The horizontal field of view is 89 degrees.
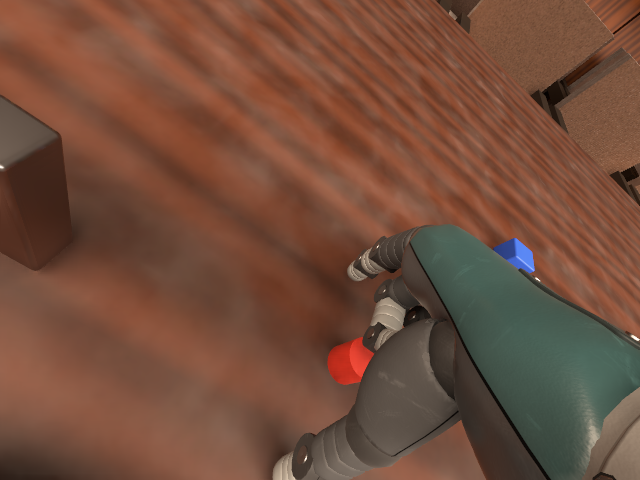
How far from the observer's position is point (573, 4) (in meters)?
1.246

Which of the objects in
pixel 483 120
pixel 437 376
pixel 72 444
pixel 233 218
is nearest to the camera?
pixel 437 376

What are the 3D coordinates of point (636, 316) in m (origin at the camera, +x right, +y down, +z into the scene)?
(0.481, 0.116, 0.491)

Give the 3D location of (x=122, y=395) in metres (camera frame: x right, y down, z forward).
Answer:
(-0.081, 0.064, 0.132)

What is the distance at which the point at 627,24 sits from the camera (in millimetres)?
1815

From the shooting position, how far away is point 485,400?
70 millimetres

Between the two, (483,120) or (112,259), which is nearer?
(112,259)

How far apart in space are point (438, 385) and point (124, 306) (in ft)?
0.442

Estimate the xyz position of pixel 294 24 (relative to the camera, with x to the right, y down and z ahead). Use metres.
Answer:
(-0.027, -0.231, 0.347)

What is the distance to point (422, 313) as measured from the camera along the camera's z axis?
17.3 centimetres

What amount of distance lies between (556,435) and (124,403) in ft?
0.478

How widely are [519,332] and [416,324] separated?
0.104 feet

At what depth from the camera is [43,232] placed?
4.70 inches

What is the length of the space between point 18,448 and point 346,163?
0.836ft

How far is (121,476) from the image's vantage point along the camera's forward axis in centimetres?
12.1

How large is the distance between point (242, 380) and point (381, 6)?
1.951 feet

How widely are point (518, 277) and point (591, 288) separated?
0.479 m

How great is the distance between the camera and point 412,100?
1.375ft

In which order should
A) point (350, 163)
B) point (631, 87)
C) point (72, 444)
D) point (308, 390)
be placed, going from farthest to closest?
1. point (631, 87)
2. point (350, 163)
3. point (308, 390)
4. point (72, 444)

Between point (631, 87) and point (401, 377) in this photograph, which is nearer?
point (401, 377)

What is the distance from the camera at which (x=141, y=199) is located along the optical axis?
17.3cm

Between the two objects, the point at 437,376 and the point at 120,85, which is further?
the point at 120,85

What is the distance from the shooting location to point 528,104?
29.90 inches
